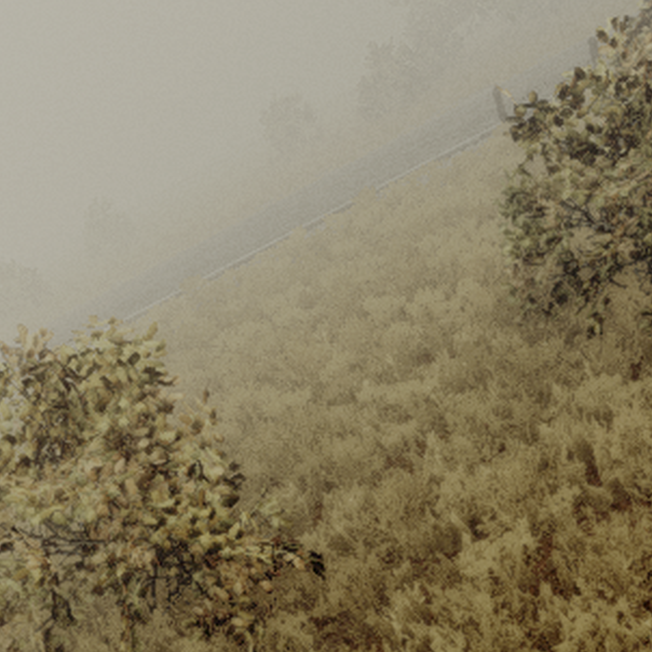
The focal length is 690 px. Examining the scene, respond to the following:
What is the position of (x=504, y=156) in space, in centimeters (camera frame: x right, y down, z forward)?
(324, -302, 1427)

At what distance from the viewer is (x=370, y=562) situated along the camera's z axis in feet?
15.3

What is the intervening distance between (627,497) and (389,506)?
172 centimetres

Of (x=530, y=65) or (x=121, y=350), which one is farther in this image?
(x=530, y=65)

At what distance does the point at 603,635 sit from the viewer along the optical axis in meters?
3.61

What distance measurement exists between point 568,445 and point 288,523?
2401 mm

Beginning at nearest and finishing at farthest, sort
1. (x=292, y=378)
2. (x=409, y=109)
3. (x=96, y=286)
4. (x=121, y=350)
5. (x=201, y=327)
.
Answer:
(x=121, y=350), (x=292, y=378), (x=201, y=327), (x=96, y=286), (x=409, y=109)

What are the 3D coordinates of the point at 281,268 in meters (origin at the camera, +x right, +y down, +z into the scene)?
(-1.05, -1.17, 15.75)

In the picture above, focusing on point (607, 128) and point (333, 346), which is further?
point (333, 346)

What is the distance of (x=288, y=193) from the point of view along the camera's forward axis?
27.6 meters

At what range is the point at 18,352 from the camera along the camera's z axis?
15.6 ft

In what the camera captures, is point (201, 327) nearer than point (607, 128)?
No

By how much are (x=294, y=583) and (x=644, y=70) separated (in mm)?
4849

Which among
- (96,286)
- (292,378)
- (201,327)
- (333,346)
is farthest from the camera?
(96,286)

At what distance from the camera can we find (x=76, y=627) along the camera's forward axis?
573 centimetres

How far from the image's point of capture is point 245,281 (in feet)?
51.0

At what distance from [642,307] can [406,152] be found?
51.0ft

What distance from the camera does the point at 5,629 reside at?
474cm

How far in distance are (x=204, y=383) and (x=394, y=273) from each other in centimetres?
348

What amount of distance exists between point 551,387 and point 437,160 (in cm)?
1352

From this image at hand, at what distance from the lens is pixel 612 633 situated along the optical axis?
370cm
